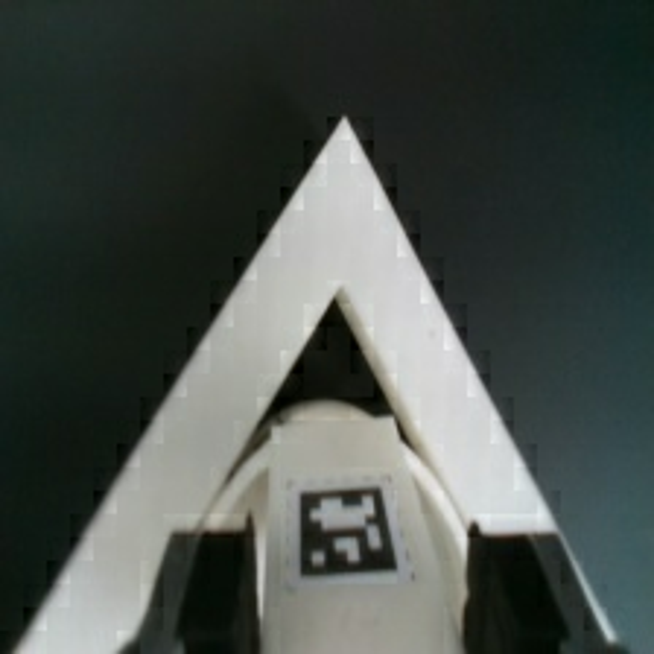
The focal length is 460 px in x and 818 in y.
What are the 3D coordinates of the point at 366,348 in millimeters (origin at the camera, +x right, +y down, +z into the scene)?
(11, 5, 149)

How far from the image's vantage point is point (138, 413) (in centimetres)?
16.1

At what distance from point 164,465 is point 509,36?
5.90 inches

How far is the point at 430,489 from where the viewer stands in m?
0.14

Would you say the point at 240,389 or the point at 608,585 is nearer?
the point at 240,389

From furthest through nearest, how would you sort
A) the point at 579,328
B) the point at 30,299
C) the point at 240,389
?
the point at 579,328 → the point at 30,299 → the point at 240,389

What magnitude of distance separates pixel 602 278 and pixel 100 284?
0.19m

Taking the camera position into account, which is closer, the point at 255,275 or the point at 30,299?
the point at 255,275

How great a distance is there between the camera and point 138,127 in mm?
161

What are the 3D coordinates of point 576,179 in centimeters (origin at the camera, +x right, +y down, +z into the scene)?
(9.5, -3.1, 18.0)

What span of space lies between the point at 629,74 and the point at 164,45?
17.7 centimetres

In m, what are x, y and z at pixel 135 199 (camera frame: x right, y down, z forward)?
(-0.068, -0.024, 0.161)

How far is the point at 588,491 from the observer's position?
0.588ft

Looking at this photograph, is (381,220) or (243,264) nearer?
(381,220)

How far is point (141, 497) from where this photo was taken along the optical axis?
5.20 inches

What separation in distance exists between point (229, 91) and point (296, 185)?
0.03 m

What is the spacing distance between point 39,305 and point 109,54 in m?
0.05

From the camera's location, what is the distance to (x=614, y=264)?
0.18m

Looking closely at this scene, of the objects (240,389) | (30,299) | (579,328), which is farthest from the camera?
(579,328)

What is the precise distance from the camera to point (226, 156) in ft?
0.54

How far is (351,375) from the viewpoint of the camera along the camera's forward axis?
169 millimetres

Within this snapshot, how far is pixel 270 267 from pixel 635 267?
0.14 meters

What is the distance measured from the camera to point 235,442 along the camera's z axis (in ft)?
0.44
